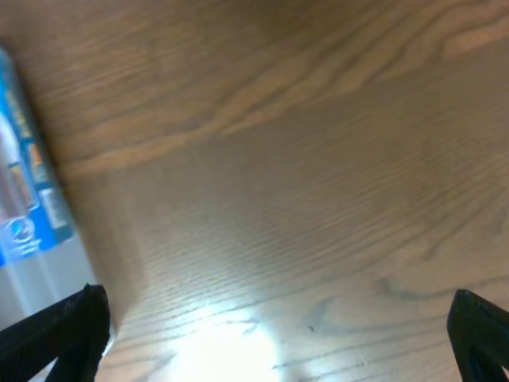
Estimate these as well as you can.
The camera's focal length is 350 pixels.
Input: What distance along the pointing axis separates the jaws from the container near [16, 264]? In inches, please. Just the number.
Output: 5.5
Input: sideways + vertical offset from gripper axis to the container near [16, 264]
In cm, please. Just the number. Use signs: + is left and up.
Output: (20.1, -8.9)
